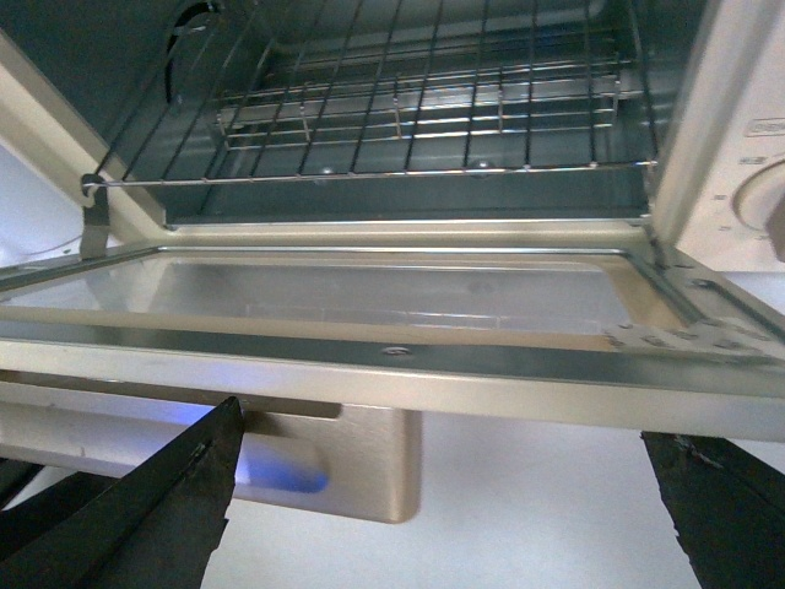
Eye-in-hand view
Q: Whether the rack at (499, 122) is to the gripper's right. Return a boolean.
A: True
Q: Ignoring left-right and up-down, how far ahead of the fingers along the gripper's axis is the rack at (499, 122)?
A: 22 cm
